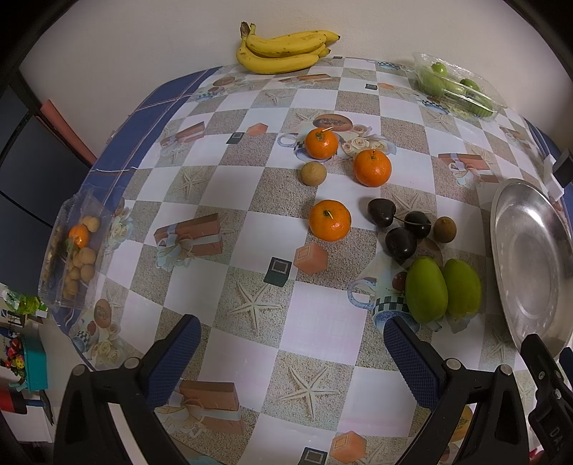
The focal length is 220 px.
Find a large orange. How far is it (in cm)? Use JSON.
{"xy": [329, 218], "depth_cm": 17.8}
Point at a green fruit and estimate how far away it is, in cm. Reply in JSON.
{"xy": [426, 291], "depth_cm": 14.3}
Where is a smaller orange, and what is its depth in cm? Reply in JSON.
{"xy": [321, 142], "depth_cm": 21.2}
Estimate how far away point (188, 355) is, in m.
0.089
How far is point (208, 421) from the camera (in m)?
0.153
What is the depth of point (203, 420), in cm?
15.4
